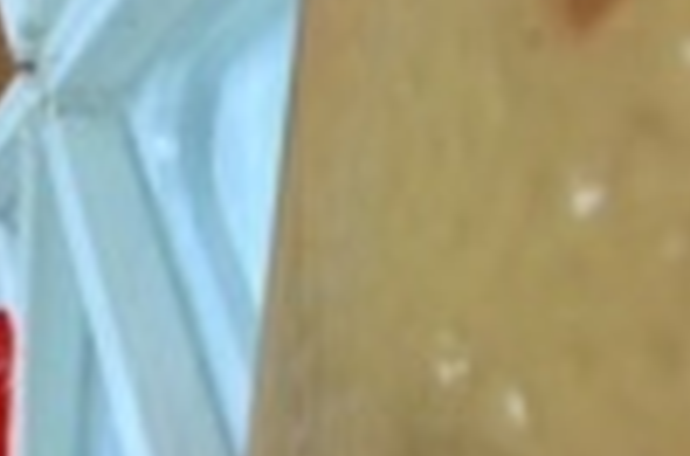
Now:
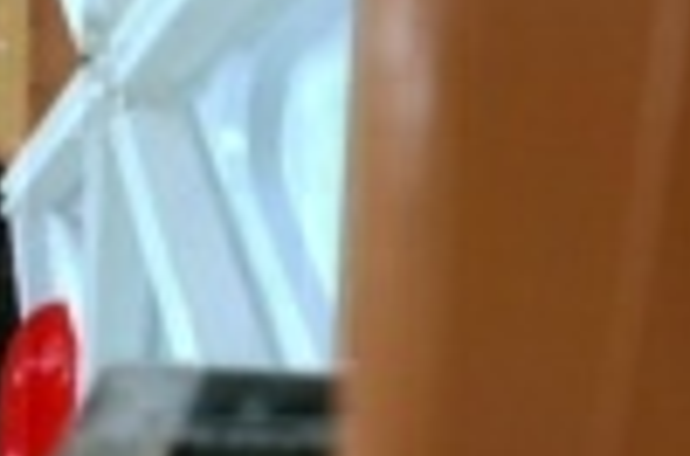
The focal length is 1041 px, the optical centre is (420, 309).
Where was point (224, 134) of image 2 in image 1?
[154, 142]
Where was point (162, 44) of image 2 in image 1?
[92, 52]
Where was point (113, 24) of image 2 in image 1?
[46, 31]
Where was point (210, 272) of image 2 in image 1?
[140, 281]
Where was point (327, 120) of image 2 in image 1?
[259, 129]
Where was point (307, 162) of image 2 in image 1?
[239, 171]
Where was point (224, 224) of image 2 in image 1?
[156, 233]
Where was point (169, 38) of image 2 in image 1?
[99, 45]
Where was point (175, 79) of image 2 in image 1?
[108, 86]
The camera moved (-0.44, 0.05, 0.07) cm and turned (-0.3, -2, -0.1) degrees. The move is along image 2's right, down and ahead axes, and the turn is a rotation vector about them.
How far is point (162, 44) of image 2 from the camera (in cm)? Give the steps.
Same point in image 1: (92, 52)
Lens distortion: small
Without the rotation = (92, 52) rotated by (0.3, 2, 0.1) degrees = (132, 48)
Shift in x = 132 - 162 = -30 px
Pixels from centre = 132 - 420 = -288 px
Depth = (focal length · move right - pixels from centre · move ahead) / shift = (1041 · (-0.44) - (-288) · 0.07) / (-30) = (-458.04 - (-20.16)) / (-30) = -437.88 / (-30) = 14.6 cm
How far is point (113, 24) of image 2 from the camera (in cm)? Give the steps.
Same point in image 1: (46, 31)
Lens distortion: small
Without the rotation = (46, 31) rotated by (0.3, 2, 0.1) degrees = (87, 28)
Shift in x = 87 - 113 = -26 px
Pixels from centre = 87 - 420 = -333 px
Depth = (focal length · move right - pixels from centre · move ahead) / shift = (1041 · (-0.44) - (-333) · 0.07) / (-26) = (-458.04 - (-23.31)) / (-26) = -434.73 / (-26) = 16.7 cm
